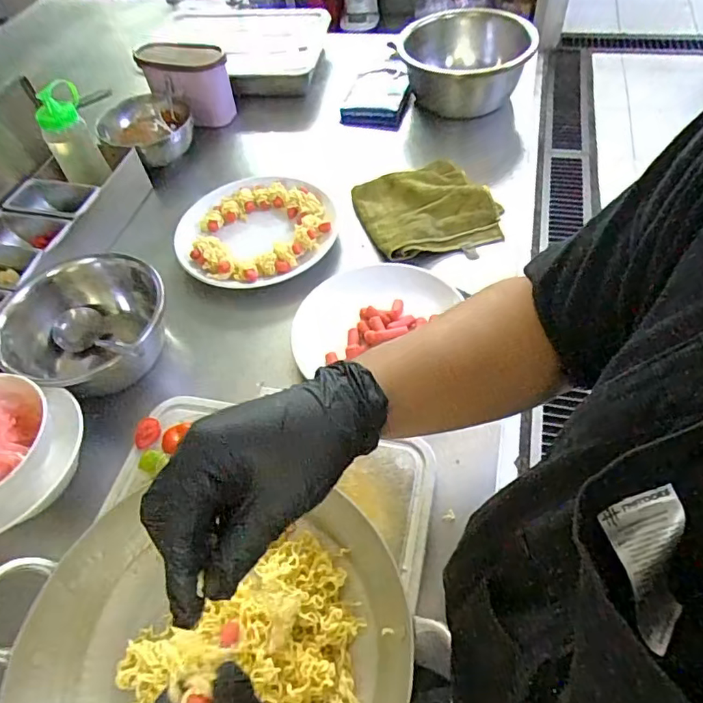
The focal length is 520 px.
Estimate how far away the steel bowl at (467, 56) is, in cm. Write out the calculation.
Edges: (395, 46), (538, 46)
Actual span ≈ 27.7 cm
Span in the image = 538 − 395 = 143 px
Distance = focal length × actual span ÷ span in the image = 520 × 27.7 ÷ 143 = 100.7 cm
